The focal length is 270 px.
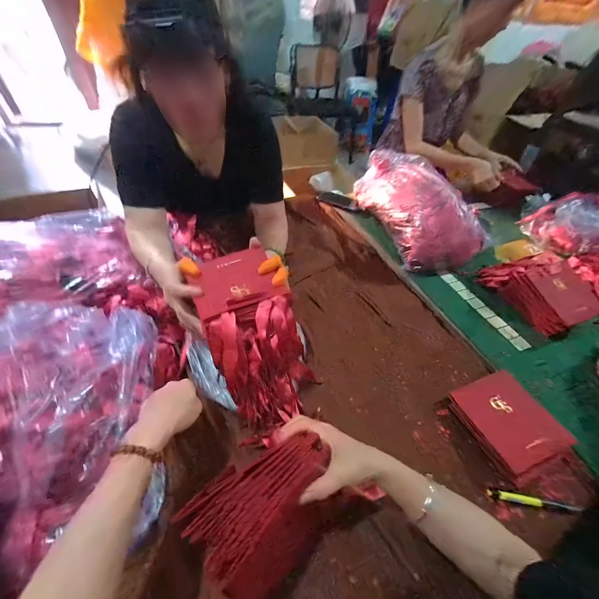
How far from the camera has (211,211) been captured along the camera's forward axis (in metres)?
0.765

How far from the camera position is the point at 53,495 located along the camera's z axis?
310mm

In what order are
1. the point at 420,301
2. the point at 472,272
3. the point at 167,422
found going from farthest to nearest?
the point at 472,272
the point at 420,301
the point at 167,422

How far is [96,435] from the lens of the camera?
33.0cm

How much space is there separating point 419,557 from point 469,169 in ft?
4.277

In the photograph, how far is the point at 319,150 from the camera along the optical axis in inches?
61.23

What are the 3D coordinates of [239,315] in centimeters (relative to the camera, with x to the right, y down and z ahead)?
(-8.6, 2.3, 38.4)

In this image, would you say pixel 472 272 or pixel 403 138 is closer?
pixel 472 272

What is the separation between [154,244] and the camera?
24.16 inches

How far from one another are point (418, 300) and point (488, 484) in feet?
1.233

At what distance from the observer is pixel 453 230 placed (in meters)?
0.696

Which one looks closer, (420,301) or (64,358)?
(64,358)

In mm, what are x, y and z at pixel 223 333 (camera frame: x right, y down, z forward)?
(-107, 47, 372)

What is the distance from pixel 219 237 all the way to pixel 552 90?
1.998 metres

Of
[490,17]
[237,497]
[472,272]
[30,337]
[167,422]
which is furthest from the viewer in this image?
[490,17]

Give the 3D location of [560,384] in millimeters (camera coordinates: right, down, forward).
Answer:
(495, 162, 506)

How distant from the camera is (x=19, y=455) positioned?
30.0 centimetres

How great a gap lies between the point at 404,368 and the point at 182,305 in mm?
436

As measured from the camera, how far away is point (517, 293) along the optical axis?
2.106ft

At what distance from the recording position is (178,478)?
1.276 ft

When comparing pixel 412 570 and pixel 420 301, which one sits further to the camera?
pixel 420 301

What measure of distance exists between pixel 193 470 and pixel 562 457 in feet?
1.960

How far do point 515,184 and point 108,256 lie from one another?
130.2 cm
